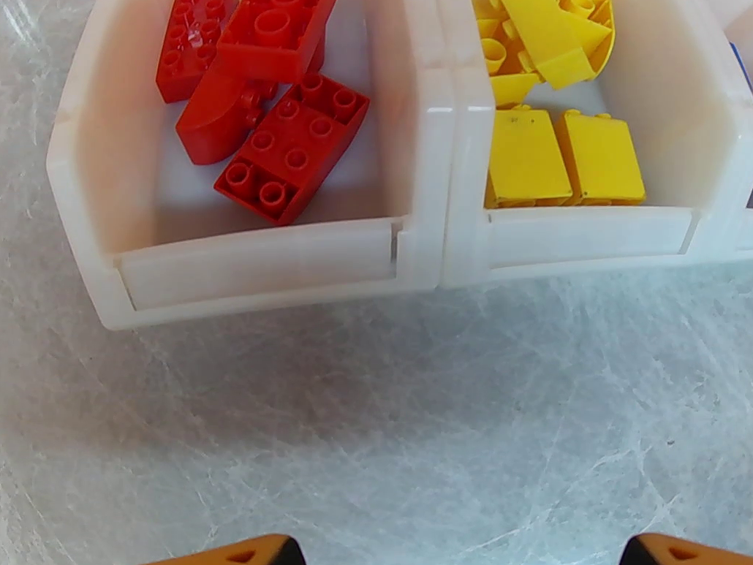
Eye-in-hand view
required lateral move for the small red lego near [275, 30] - left
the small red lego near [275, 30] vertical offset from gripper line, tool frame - up 10.7 cm
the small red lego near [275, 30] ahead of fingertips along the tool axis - 11.9 cm
